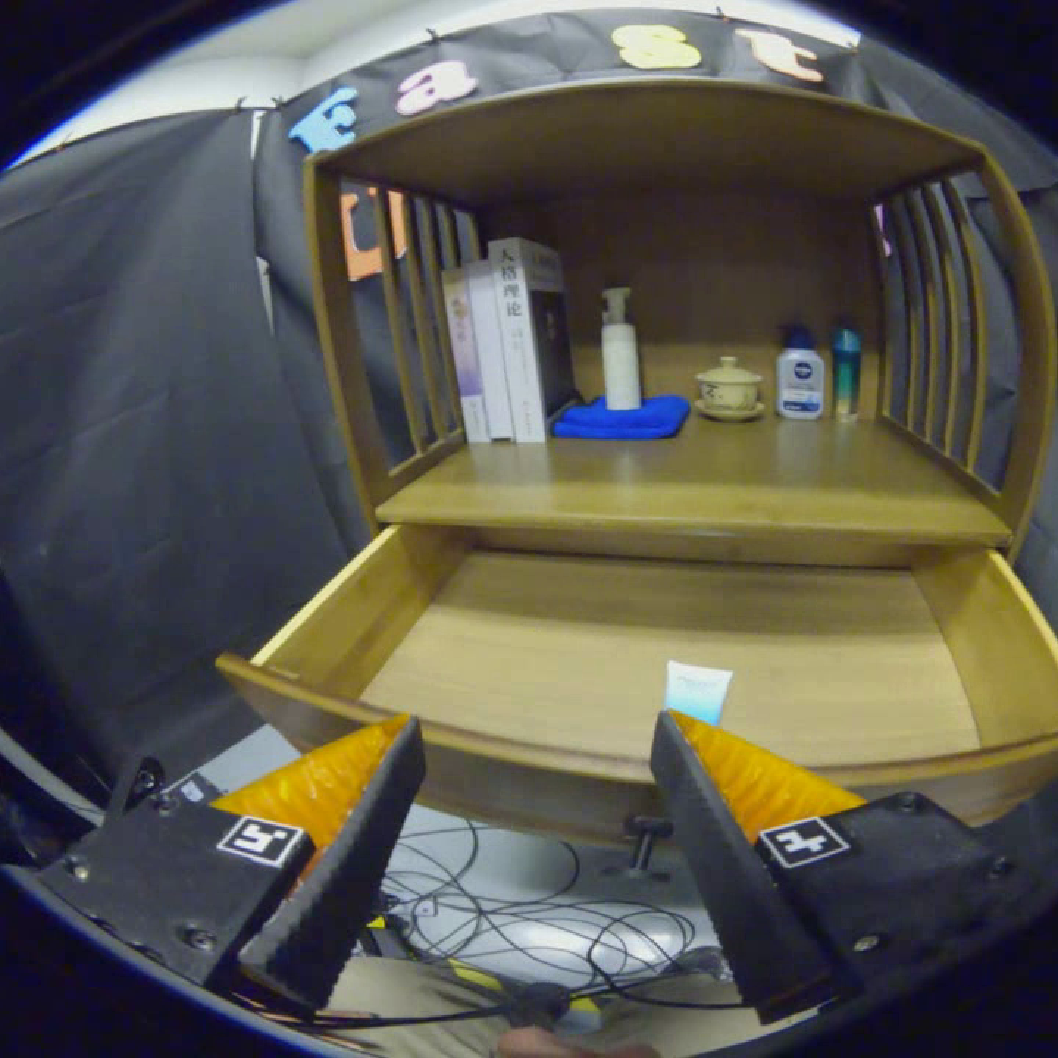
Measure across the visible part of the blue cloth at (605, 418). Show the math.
Physical size ≈ 15.2 cm
Edge pixels: (557, 421), (686, 415)
Size in pixels = √((686 − 557)² + (421 − 415)²) = 129 px
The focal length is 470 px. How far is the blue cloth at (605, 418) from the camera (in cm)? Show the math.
Distance = focal length × physical size ÷ size in pixels = 470 × 15.2 ÷ 129 = 55.4 cm
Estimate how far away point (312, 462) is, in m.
1.123
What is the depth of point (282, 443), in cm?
102.8
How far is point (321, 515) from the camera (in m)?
1.158
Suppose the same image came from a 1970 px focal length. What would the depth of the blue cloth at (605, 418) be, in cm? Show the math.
Distance = focal length × physical size ÷ size in pixels = 1970 × 15.2 ÷ 129 = 232.1 cm
